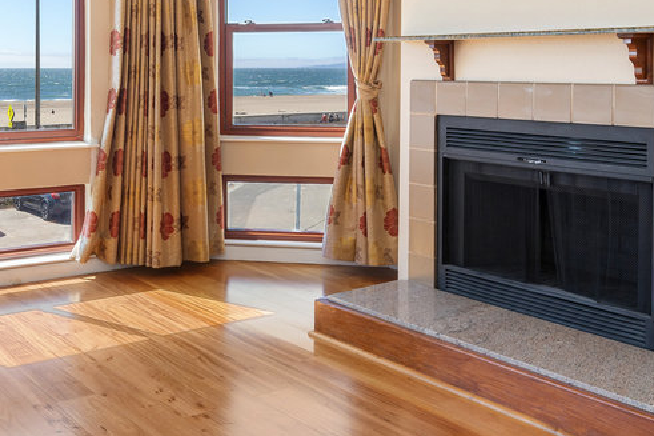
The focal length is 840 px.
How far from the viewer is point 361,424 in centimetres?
311

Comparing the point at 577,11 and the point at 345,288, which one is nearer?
the point at 577,11

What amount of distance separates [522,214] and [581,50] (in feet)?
2.50

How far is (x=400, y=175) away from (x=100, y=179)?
5.85 ft

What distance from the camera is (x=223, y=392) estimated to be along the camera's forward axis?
131 inches

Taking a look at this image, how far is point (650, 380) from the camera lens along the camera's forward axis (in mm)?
3168

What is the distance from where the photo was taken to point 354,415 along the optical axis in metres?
3.20

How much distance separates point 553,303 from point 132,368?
183 cm

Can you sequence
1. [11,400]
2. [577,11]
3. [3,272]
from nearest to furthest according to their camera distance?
[11,400], [577,11], [3,272]

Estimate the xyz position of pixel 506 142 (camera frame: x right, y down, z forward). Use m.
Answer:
(0.78, -0.34, 3.99)

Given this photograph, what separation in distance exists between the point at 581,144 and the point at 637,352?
0.85m

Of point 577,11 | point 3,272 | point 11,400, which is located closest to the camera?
point 11,400

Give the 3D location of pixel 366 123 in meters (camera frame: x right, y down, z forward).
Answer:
(0.22, -0.58, 5.30)

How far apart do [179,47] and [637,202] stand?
9.33ft

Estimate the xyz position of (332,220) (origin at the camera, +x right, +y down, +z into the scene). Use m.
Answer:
(0.01, 0.02, 5.42)

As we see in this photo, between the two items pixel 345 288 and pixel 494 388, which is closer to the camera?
pixel 494 388

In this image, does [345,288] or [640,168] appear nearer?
[640,168]

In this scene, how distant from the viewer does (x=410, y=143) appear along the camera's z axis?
4370 mm

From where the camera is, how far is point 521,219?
4.01m

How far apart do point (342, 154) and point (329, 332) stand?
1.63m

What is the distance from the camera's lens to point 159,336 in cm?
399

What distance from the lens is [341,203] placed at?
5400 millimetres

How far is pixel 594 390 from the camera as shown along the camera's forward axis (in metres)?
3.06
